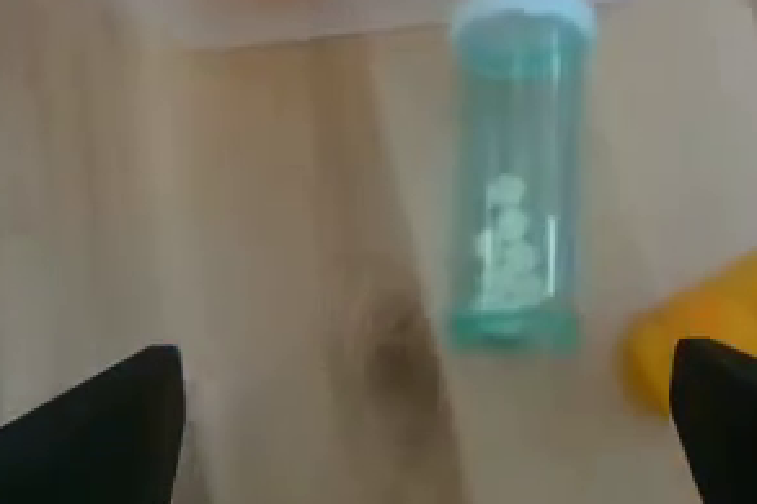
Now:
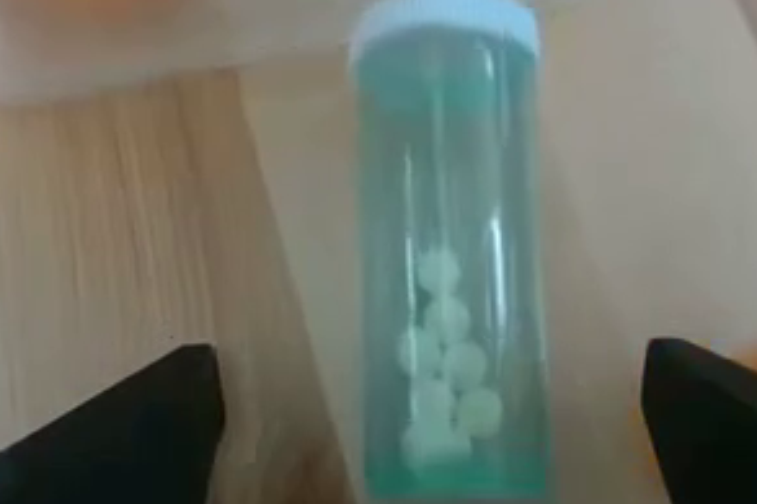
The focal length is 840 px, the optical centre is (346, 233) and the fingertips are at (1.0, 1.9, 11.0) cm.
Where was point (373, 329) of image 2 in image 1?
[458, 229]
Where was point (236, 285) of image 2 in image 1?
[358, 193]
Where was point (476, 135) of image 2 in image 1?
[544, 95]
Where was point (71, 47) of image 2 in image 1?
[245, 11]
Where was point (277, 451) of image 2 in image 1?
[380, 308]
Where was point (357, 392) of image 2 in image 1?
[443, 271]
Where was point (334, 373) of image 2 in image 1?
[426, 257]
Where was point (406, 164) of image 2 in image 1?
[490, 113]
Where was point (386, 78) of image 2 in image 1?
[479, 50]
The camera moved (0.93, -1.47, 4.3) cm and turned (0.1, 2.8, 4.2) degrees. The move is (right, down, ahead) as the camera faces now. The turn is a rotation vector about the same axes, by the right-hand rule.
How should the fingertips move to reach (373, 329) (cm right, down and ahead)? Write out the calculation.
Same point in image 1: (458, 229)
Lens distortion: small
Corrected for the turn = (458, 229) rotated by (-0.1, -2.8, -4.2) degrees = (416, 224)
Parallax in y = 224 - 329 = -105 px
Pixels from centre = 224 - 233 = -9 px
Depth = (focal length × move down - pixels from centre × move ahead) / parallax = (840 × (-1.47) - (-9) × 4.3) / (-105) = (-1234.8 - (-38.7)) / (-105) = -1196.1 / (-105) = 11.4 cm
Right of the camera = (x - centre x) × depth / focal length = (373 - 346) × 11.4 / 840 = 0.4 cm
Down from the camera = (y - centre y) × depth / focal length = (329 - 233) × 11.4 / 840 = 1.3 cm
From the fingertips = (right, down, depth) - fingertips = (0.4, 1.3, 11.4) - (1.0, 1.9, 11.0) = (-0.6, -0.6, 0.4) cm
If I closed now, would that point be between the fingertips? maybe
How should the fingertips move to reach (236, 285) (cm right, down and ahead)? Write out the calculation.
Same point in image 1: (358, 193)
Lens distortion: small
Corrected for the turn = (358, 193) rotated by (-0.1, -2.8, -4.2) degrees = (314, 195)
Parallax in y = 195 - 285 = -90 px
Pixels from centre = 195 - 233 = -38 px
Depth = (focal length × move down - pixels from centre × move ahead) / parallax = (840 × (-1.47) - (-38) × 4.3) / (-90) = (-1234.8 - (-163.4)) / (-90) = -1071.4 / (-90) = 11.9 cm
Right of the camera = (x - centre x) × depth / focal length = (236 - 346) × 11.9 / 840 = -1.6 cm
Down from the camera = (y - centre y) × depth / focal length = (285 - 233) × 11.9 / 840 = 0.7 cm
From the fingertips = (right, down, depth) - fingertips = (-1.6, 0.7, 11.9) - (1.0, 1.9, 11.0) = (-2.6, -1.2, 0.9) cm
If I closed now, would that point be between the fingertips? maybe
